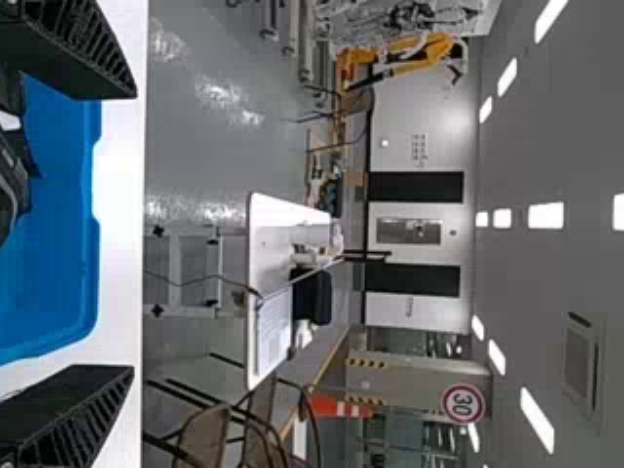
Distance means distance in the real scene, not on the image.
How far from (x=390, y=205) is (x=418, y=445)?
530.8cm

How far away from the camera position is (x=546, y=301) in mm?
4922

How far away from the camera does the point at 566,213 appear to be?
4456mm

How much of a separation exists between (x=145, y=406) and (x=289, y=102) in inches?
119.31

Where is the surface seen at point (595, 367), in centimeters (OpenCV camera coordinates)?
(240.7, 113.7, 364.6)

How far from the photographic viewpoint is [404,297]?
28.902 feet

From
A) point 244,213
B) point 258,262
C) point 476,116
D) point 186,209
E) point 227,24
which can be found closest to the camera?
point 258,262

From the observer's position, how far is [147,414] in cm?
193.6

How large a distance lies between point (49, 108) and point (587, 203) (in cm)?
451.6

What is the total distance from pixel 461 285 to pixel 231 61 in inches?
284.75

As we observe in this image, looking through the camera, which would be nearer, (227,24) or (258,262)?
(258,262)

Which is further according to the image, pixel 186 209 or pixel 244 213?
pixel 244 213

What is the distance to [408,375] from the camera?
25.339 ft

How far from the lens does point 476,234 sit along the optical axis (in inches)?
337.00

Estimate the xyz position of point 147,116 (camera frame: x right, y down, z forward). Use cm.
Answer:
(-75.8, -54.3, 190.4)

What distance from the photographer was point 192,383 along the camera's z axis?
2.323m

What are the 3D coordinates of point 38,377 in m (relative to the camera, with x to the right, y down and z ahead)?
(-0.302, 0.158, 0.451)

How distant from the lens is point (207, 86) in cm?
244.7

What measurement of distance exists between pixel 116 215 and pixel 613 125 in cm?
414.3

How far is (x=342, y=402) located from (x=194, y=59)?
3.902 m

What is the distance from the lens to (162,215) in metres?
2.051

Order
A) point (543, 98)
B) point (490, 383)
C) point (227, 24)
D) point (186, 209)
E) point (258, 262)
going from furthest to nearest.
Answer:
point (490, 383) > point (543, 98) > point (227, 24) > point (186, 209) > point (258, 262)

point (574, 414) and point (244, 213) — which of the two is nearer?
point (244, 213)
